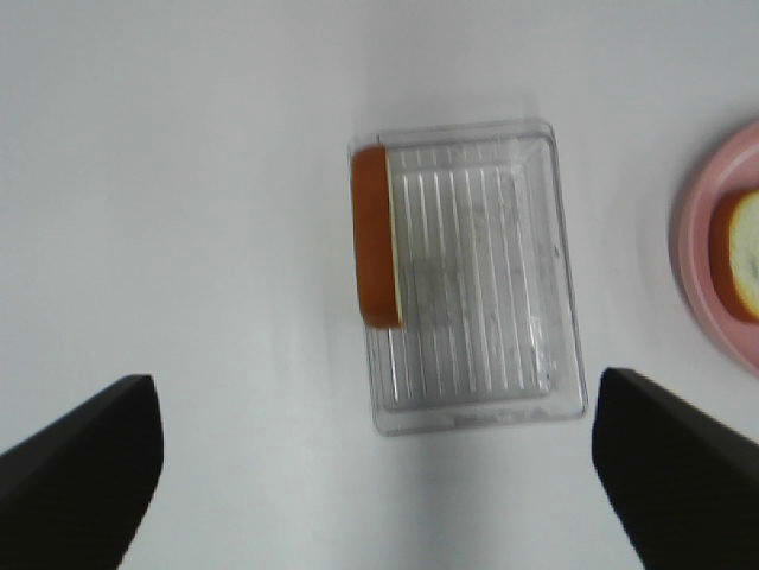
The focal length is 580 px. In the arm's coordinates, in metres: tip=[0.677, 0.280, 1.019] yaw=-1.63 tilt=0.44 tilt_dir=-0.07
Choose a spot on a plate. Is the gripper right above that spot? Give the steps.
Plate: at (731, 171)
Where the gripper would land: (364, 337)
Offset right in the image ≈ 0.255 m
Offset up in the image ≈ 0.120 m
Image right, in the arm's axes = (cos(yaw), sin(yaw)) = (cos(-1.63), sin(-1.63)) = (-0.059, -0.998)
Image up, in the arm's axes = (-sin(yaw), cos(yaw)) = (0.998, -0.059)
Move = offset right × image right + offset up × image up = 0.255 × (-0.059, -0.998) + 0.120 × (0.998, -0.059) = (0.105, -0.262) m
Goal = tip + move = (0.677, 0.280) + (0.105, -0.262) = (0.782, 0.018) m
Distance to move = √(0.105² + (-0.262)²) = 0.282 m
Lined up (within 0.02 m)? 0.282 ≥ 0.02, so no
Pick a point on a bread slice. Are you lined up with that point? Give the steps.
Bread slice: at (733, 234)
Where the gripper would land: (364, 337)
Offset right in the image ≈ 0.244 m
Offset up in the image ≈ 0.074 m
Image right, in the arm's axes = (cos(yaw), sin(yaw)) = (cos(-1.63), sin(-1.63)) = (-0.059, -0.998)
Image up, in the arm's axes = (-sin(yaw), cos(yaw)) = (0.998, -0.059)
Move = offset right × image right + offset up × image up = 0.244 × (-0.059, -0.998) + 0.074 × (0.998, -0.059) = (0.059, -0.248) m
Goal = tip + move = (0.677, 0.280) + (0.059, -0.248) = (0.736, 0.032) m
Distance to move = √(0.059² + (-0.248)²) = 0.255 m
Lined up (within 0.02 m)? 0.255 ≥ 0.02, so no
